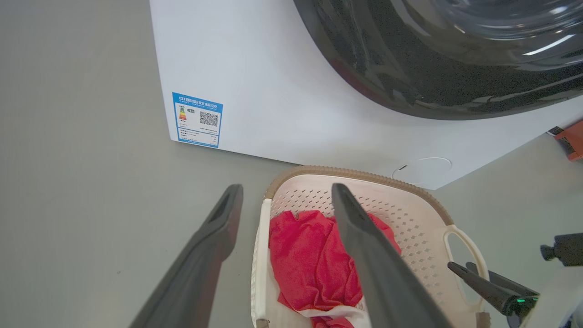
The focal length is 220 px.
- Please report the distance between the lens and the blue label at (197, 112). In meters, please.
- Roughly 0.359 meters.
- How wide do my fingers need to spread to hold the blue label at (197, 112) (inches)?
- Maybe 2.9 inches.
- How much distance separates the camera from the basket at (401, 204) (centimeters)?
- Approximately 38.3 centimeters.
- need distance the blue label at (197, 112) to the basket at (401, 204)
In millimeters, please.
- Best guess: 375 millimeters.
